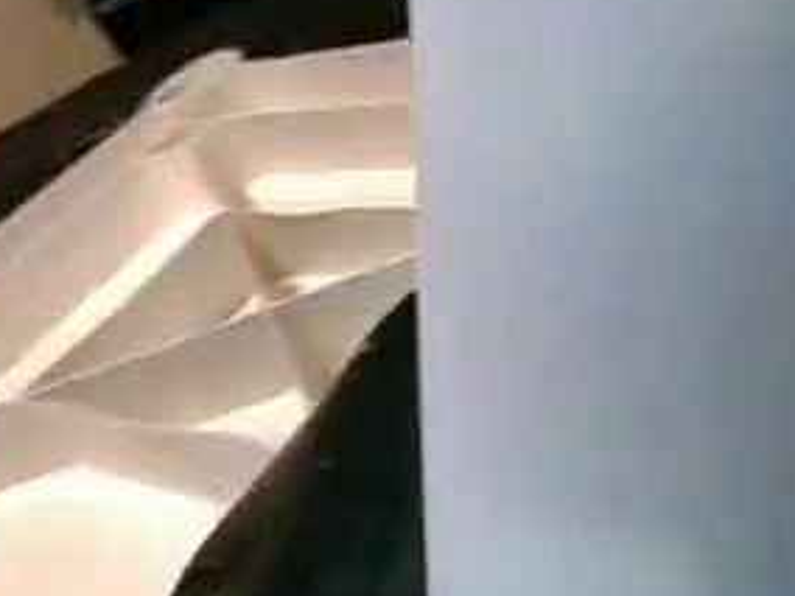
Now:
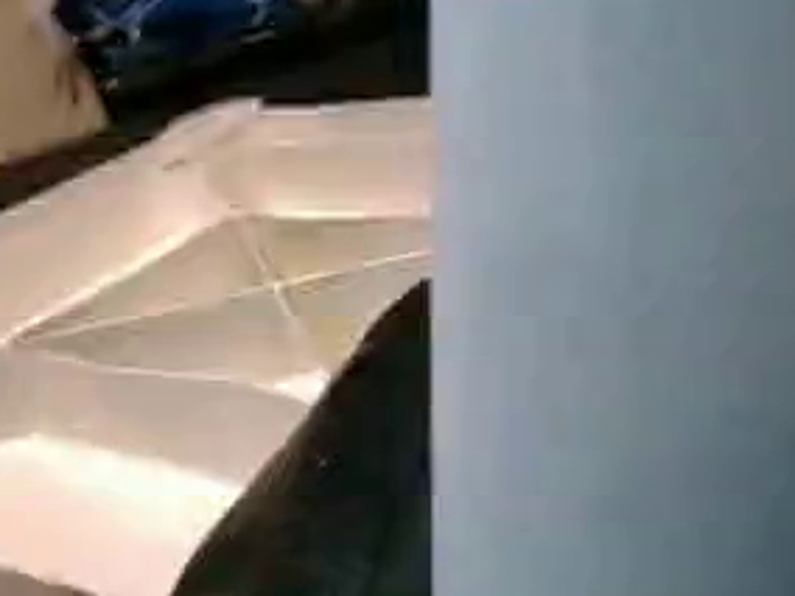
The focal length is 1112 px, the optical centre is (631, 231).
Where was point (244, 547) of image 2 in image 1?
on the gripper
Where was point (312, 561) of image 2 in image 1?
on the gripper
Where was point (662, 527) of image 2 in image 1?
out of view
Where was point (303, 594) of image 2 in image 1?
on the gripper
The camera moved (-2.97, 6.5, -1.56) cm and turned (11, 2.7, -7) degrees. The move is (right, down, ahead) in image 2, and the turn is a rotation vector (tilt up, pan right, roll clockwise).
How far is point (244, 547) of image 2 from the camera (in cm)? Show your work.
Match in image 1: it moves with the camera, so can't triangulate
Depth ≈ 6.6 cm
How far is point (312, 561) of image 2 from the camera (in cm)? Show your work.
Match in image 1: it moves with the camera, so can't triangulate
Depth ≈ 6.5 cm
